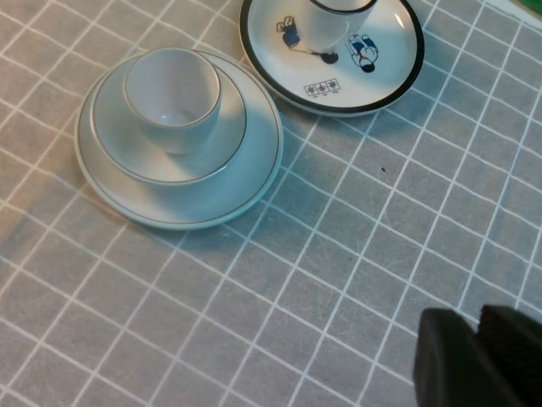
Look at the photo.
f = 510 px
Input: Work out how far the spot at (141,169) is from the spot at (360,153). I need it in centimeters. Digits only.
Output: 20.9
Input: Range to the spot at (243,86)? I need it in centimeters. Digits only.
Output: 48.5
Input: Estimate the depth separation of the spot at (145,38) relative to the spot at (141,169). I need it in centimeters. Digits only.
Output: 9.3
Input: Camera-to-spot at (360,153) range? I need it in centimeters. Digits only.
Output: 49.8
